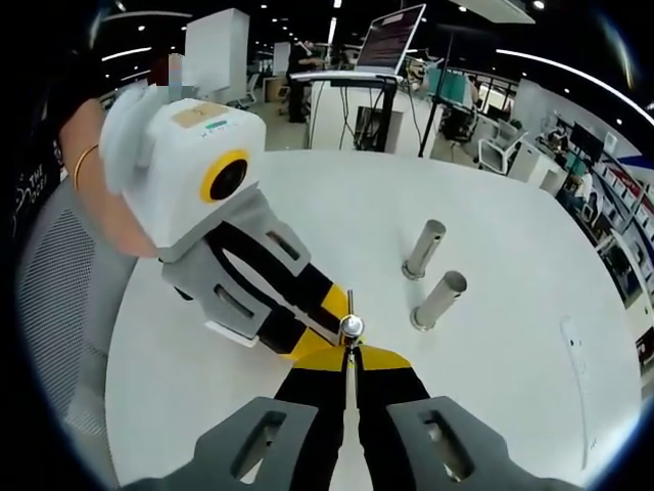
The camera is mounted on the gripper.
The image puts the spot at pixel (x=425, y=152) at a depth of one thousand seven hundred sixty-three millimetres.
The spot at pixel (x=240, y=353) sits one hundred forty-eight millimetres from the camera.
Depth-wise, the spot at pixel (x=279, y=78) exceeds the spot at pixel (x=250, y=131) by three thousand one hundred twenty-five millimetres.
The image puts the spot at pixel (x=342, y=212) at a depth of two hundred eighty millimetres.
